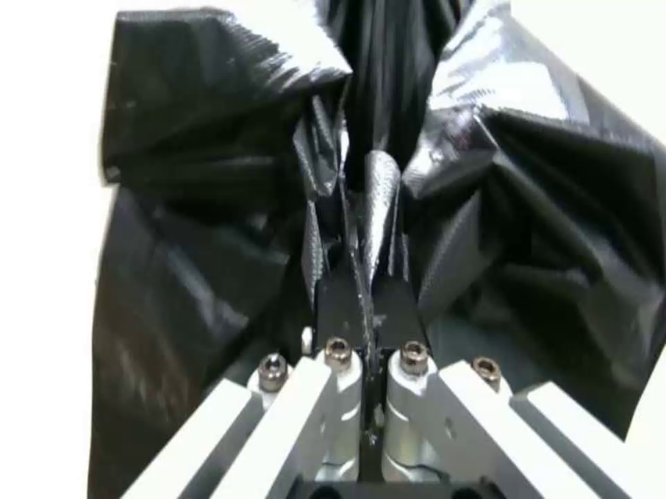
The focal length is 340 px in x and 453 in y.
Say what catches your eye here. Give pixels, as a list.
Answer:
- trash bag [208, 229]

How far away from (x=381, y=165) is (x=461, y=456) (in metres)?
0.078

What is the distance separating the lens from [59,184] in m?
0.246

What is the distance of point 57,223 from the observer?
249mm

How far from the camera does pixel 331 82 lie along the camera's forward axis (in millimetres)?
120

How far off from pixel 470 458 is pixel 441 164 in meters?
0.078

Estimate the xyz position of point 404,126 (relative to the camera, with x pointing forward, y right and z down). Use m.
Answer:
(0.130, 0.027, -0.036)

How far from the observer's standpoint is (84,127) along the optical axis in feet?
0.770

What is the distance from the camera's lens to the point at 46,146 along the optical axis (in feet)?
0.794

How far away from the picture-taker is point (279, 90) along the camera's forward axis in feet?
0.386

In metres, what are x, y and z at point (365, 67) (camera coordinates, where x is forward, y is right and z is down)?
(0.126, 0.012, -0.051)

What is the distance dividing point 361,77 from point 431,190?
4.2cm

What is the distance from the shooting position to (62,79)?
0.761 feet

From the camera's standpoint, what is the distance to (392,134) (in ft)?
0.424

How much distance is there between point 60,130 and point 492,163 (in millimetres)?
282
